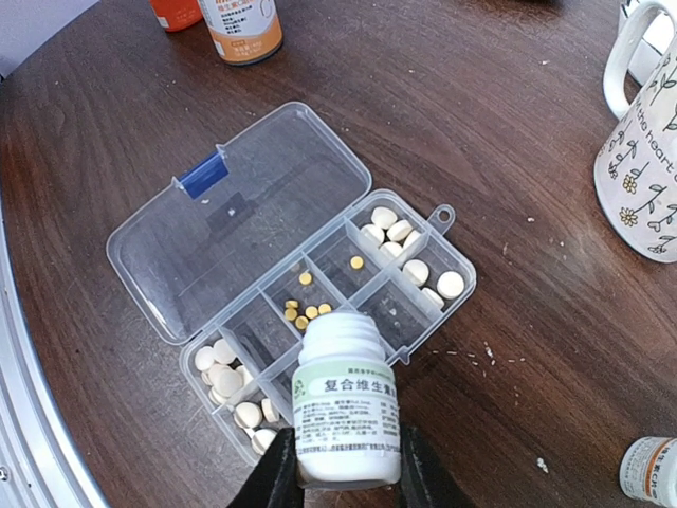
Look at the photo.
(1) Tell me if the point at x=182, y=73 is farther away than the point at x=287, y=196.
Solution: Yes.
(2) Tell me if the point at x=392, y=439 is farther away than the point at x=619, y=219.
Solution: No.
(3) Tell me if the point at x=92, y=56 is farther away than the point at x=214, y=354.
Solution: Yes.
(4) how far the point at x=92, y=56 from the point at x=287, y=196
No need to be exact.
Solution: 0.33 m.
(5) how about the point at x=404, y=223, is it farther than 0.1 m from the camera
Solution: Yes.
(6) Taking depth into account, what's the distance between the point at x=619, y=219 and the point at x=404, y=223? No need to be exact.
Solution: 0.12 m.
